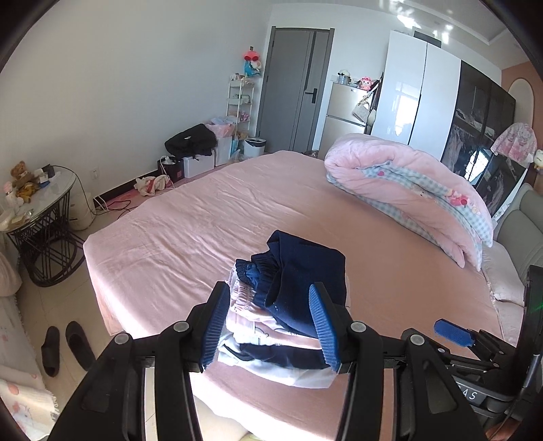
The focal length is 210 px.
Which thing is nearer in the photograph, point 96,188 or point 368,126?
point 96,188

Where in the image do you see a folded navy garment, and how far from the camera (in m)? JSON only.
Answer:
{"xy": [302, 275], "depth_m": 0.259}

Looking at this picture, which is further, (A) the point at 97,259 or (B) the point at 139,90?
(B) the point at 139,90

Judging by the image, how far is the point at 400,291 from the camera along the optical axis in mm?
531

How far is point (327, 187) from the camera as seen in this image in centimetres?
104.9

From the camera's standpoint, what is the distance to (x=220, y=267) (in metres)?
0.507

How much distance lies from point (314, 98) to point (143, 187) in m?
2.205

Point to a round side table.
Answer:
(37, 217)

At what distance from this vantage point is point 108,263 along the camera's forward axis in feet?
1.418

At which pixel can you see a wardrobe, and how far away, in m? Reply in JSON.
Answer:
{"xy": [424, 98], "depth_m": 1.246}

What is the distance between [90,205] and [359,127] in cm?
247.4

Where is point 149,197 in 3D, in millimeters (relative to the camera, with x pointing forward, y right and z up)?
(1558, -1002, 312)

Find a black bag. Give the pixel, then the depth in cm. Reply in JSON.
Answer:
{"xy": [190, 142], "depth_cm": 179.4}

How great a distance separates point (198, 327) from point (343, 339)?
60 millimetres

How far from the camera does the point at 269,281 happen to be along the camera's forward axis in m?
0.255

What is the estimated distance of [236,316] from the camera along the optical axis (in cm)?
26.1

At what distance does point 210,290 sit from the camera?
445 mm

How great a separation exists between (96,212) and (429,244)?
7.221ft

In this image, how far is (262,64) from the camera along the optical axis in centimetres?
214.9

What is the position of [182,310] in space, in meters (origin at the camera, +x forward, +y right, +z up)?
(0.391, -0.177, -0.156)

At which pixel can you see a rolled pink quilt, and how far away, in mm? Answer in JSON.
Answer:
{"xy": [411, 190], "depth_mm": 760}

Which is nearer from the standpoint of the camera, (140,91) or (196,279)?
(196,279)

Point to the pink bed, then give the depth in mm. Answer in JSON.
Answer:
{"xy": [210, 217], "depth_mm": 670}
